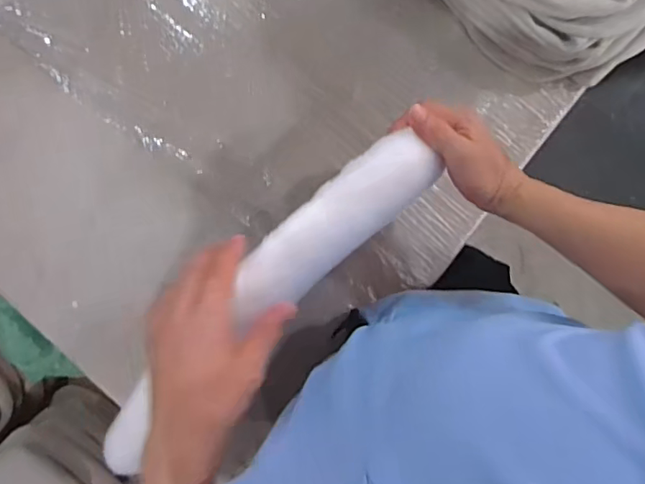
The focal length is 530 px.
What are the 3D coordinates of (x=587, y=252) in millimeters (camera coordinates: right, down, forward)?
(226, 6, 475)

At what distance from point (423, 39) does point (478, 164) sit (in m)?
0.273

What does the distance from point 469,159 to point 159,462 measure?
1.164 ft

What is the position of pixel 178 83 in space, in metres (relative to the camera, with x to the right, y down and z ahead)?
(-0.198, -0.220, 0.704)

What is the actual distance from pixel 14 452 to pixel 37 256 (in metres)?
0.578

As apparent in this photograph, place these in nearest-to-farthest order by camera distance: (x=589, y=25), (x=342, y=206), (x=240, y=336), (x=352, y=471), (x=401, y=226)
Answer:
(x=352, y=471) < (x=240, y=336) < (x=342, y=206) < (x=589, y=25) < (x=401, y=226)

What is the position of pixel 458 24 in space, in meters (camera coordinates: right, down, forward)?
(0.174, -0.281, 0.664)

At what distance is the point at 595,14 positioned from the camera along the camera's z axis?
57.4 cm

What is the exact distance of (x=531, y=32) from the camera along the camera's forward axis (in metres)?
0.597

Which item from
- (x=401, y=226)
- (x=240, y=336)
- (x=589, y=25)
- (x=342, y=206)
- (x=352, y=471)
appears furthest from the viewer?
(x=401, y=226)

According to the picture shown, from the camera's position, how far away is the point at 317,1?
27.74 inches

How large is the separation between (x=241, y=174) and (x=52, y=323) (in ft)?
1.071

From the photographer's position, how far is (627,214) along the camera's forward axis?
0.450 meters

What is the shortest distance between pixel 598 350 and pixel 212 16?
62.9 centimetres

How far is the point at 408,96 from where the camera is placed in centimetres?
68.6

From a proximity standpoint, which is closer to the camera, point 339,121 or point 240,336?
point 240,336

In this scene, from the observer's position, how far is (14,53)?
71.7 cm

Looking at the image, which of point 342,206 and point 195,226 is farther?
point 195,226

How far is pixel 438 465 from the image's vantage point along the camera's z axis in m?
0.268

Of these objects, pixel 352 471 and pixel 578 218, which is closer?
pixel 352 471

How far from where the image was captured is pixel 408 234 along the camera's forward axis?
0.698 metres

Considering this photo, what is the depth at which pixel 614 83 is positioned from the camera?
4.781ft

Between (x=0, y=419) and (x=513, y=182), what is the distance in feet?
3.895
